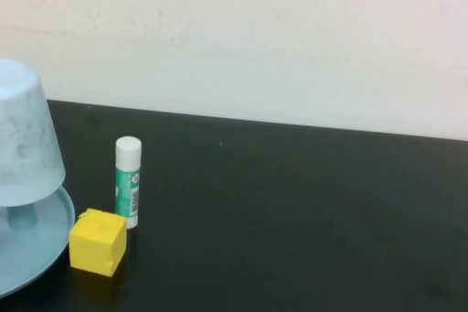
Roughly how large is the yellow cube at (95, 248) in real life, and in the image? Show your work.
True size ~ 4.0 cm
Endpoints: (90, 270), (105, 212)
Size in the image = sqrt((105 - 90)**2 + (270 - 212)**2) = 60 px
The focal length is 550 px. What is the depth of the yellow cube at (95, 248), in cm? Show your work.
Distance from the camera = focal length * true size / size in the image = 550 * 4.0 / 60 = 36.7 cm
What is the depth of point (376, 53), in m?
0.482
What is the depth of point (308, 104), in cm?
51.9
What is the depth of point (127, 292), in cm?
35.4
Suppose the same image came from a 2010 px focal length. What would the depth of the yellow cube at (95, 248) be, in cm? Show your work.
Distance from the camera = focal length * true size / size in the image = 2010 * 4.0 / 60 = 134.0 cm
